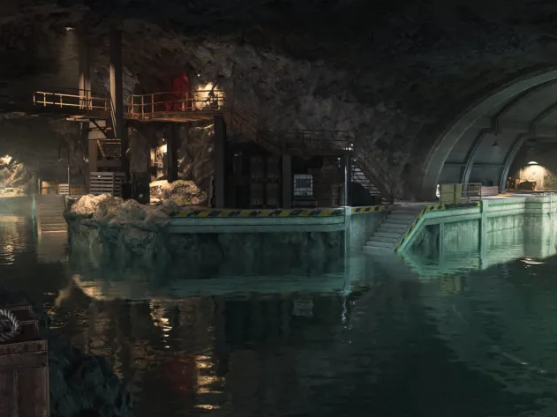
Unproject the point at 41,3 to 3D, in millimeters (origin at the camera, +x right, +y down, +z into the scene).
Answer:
(-9863, -8541, 27918)

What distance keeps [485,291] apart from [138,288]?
33.5 ft

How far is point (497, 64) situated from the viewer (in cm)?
3177

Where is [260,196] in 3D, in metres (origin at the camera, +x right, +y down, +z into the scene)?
(-0.78, -0.57, 30.05)

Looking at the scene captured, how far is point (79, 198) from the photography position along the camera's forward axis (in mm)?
30934

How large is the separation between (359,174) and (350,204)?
7.95ft

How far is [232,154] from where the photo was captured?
101ft

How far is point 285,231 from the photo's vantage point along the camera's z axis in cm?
2607

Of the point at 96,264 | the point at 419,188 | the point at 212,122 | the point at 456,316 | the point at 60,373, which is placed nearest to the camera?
the point at 60,373

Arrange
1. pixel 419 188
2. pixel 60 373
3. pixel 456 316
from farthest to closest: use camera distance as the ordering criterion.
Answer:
pixel 419 188 → pixel 456 316 → pixel 60 373

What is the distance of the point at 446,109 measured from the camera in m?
36.2

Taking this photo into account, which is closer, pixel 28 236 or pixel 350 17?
pixel 350 17

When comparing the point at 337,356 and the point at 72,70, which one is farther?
the point at 72,70

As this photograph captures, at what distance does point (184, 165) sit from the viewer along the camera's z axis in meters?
36.9

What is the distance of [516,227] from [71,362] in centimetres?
3449

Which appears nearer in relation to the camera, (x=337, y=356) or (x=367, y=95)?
(x=337, y=356)

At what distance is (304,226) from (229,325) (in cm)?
1136

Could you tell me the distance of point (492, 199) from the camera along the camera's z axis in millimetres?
36595

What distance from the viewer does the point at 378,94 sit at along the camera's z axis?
1353 inches

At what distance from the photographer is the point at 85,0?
26.3 metres

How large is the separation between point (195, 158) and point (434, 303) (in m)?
21.4

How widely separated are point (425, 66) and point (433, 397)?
79.7 feet

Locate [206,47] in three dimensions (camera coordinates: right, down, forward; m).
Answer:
(-3.46, -7.90, 32.23)
